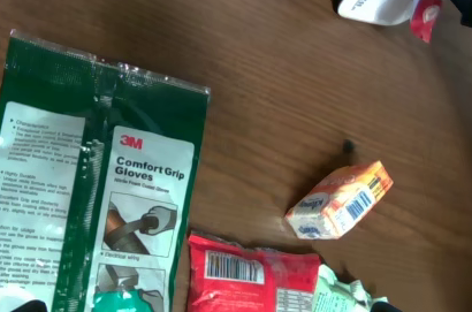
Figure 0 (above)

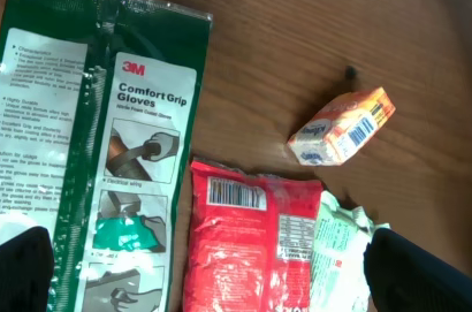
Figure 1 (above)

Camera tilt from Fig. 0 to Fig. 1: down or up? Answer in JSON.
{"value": "down"}
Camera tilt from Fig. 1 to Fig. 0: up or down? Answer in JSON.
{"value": "up"}
